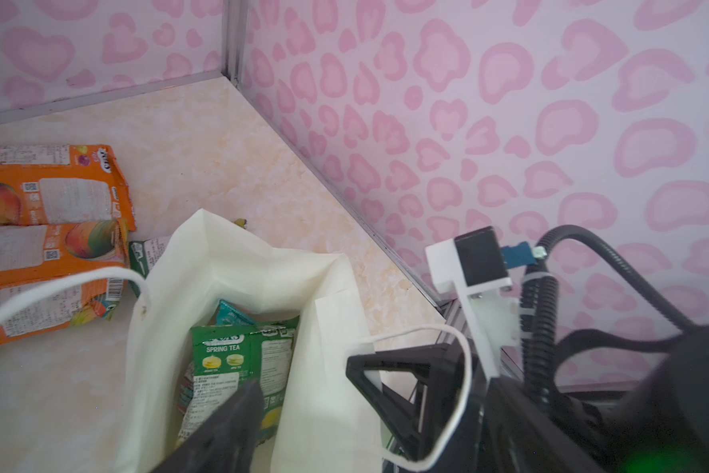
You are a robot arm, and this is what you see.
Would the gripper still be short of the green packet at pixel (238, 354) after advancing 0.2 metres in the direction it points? No
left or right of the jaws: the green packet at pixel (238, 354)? Left
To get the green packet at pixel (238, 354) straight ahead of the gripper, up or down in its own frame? Down
